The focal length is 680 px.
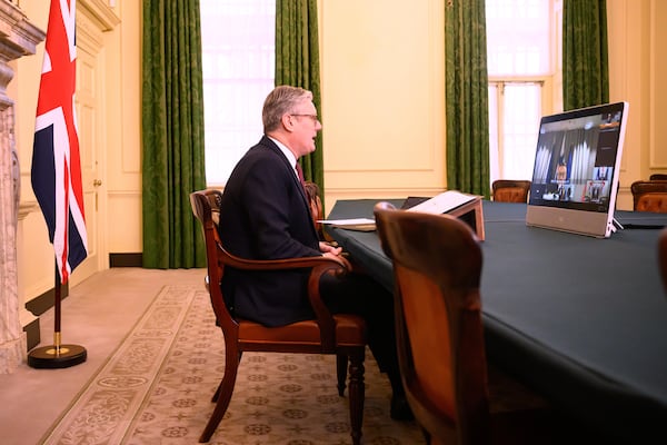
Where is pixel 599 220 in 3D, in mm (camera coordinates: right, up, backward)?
(858, 5, -2178)

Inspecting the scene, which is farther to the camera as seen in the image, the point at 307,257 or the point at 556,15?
the point at 556,15

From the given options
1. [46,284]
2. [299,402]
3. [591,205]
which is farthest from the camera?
[46,284]

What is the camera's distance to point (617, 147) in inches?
82.6

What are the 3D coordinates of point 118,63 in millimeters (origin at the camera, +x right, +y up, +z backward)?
(-2376, 1750, -7465)

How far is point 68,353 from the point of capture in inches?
147

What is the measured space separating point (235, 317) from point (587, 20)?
6.63m

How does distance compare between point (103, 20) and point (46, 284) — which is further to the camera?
point (103, 20)

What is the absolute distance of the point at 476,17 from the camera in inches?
298

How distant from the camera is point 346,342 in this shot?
2.46 metres

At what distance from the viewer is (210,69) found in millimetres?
7664

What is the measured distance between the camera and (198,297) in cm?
574

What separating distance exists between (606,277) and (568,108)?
6.80m

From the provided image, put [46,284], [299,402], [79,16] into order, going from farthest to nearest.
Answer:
[79,16], [46,284], [299,402]

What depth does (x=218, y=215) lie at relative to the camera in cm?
293

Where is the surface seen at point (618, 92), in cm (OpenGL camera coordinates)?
(333, 151, -789)

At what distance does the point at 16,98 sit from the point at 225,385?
107 inches

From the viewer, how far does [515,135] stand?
802 centimetres

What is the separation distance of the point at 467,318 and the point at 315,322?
1502 millimetres

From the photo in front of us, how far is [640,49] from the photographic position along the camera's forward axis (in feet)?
25.8

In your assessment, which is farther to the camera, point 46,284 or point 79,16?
point 79,16

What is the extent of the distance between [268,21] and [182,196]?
2.20 m

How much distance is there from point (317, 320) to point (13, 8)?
2.29 m
